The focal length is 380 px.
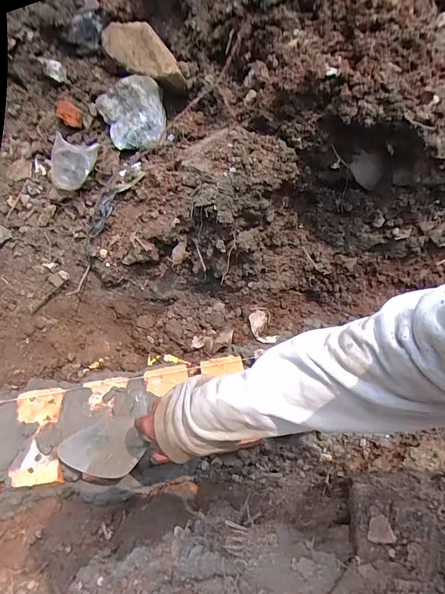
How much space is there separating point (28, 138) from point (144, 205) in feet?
1.029

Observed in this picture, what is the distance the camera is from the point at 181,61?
749 millimetres

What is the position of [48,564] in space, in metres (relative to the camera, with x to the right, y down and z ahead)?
(-0.267, 0.409, 0.583)

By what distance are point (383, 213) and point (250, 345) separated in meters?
0.345

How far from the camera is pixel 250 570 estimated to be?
406 mm

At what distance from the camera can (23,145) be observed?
0.786m

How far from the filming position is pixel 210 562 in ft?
1.431

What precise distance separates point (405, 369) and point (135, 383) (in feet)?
1.572

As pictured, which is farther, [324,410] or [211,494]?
[211,494]

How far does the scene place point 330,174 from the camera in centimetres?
66.8

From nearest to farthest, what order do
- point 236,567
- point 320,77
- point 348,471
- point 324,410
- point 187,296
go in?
point 324,410
point 236,567
point 320,77
point 348,471
point 187,296

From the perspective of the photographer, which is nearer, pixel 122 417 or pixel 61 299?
pixel 122 417

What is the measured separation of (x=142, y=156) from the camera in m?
0.719

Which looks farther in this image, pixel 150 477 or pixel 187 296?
pixel 187 296

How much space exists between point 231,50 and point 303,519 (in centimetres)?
73.6

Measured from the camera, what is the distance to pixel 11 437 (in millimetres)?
622

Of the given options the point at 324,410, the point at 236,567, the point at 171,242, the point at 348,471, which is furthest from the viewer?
the point at 171,242

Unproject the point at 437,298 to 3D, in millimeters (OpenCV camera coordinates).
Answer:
(173, 1, 309)

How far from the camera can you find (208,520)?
50.4cm

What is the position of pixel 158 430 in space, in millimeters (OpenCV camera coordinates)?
(-76, 158, 453)

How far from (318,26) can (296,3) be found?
6.1cm

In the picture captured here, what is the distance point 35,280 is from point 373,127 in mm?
679

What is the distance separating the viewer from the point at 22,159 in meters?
0.786
